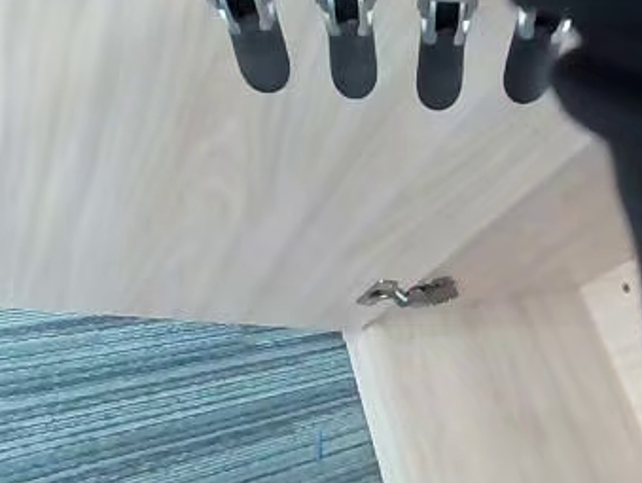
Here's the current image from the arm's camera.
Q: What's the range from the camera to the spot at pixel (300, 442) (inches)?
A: 23.0 in
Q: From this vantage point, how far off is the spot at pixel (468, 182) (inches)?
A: 14.2 in
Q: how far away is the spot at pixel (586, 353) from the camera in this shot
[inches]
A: 26.3 in
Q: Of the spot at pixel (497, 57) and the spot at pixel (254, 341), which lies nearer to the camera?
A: The spot at pixel (497, 57)
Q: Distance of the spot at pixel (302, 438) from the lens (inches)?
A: 23.0 in
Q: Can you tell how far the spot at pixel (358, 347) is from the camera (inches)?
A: 24.5 in
